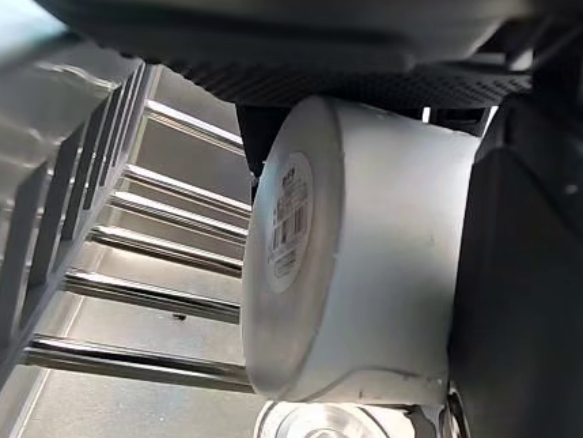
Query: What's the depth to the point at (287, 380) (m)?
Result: 0.073
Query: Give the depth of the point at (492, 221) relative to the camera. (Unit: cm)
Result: 5.4
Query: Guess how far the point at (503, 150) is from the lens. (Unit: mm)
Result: 51
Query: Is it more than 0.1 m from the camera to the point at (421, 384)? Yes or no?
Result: No
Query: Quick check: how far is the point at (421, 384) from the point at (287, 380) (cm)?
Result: 2.4
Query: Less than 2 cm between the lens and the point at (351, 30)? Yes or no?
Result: No
